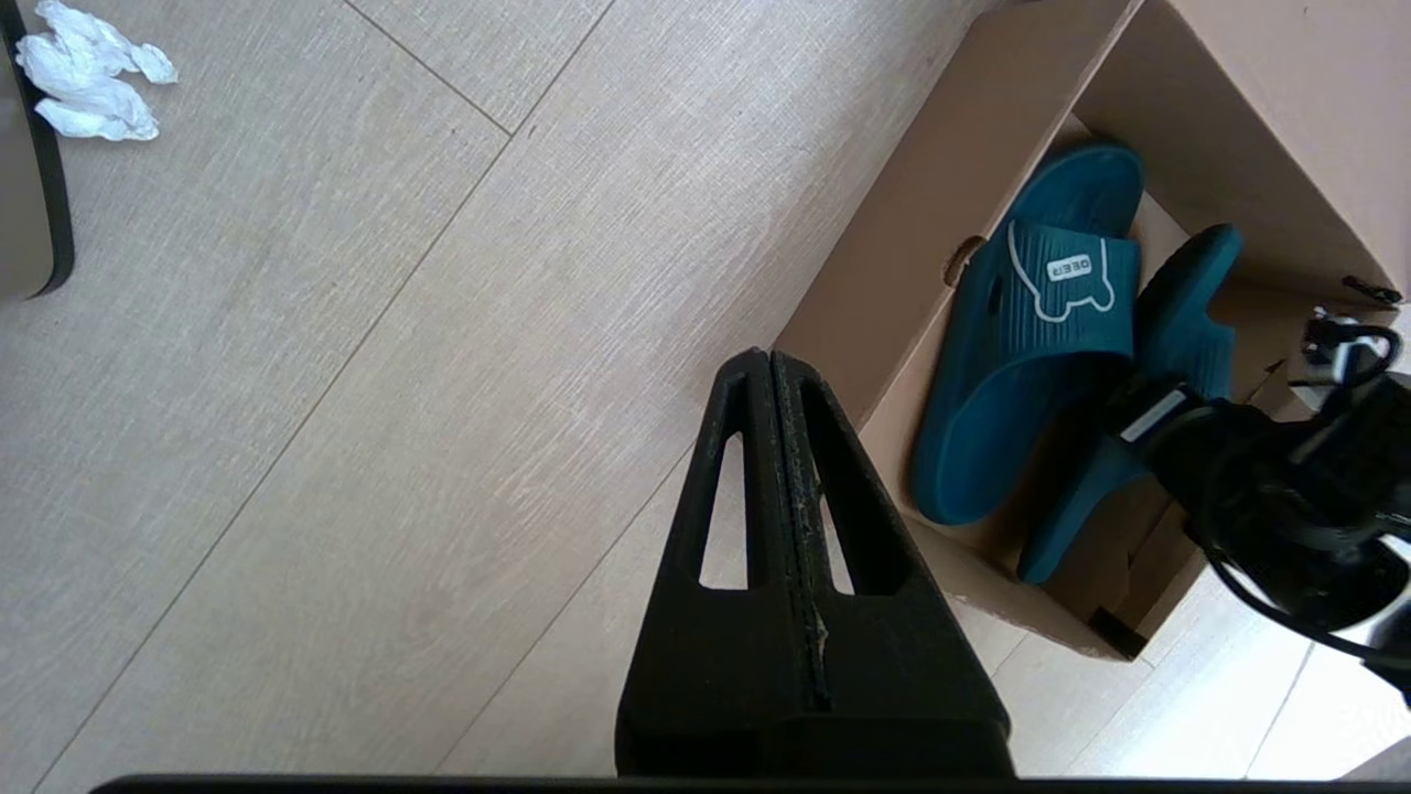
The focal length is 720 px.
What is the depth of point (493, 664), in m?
0.451
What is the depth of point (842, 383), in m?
0.383
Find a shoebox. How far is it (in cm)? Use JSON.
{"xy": [1070, 70], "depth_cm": 35.1}
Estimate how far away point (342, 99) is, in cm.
32.9
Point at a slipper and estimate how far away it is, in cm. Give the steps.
Location: (1036, 345)
Edge pixels: (996, 506), (1090, 143)
Apparent span = √((1090 - 996)² + (506 - 143)²) = 375 px
True span ≈ 24.7 cm
Distance from the camera = focal length · true span / apparent span = 720 · 24.7 / 375 = 47.4 cm
